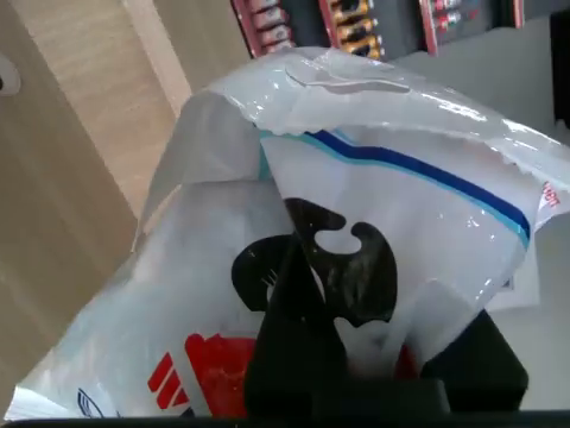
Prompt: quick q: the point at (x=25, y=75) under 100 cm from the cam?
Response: yes

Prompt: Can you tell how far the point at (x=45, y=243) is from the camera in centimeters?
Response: 49 cm

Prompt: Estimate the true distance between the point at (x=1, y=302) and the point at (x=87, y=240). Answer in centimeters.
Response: 13 cm

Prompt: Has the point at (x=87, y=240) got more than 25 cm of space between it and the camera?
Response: yes

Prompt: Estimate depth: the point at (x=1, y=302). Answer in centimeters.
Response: 43 cm

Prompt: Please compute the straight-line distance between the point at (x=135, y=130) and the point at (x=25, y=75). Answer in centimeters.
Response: 13 cm

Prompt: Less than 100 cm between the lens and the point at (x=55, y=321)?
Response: yes

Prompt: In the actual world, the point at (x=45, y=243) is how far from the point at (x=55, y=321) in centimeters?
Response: 9 cm

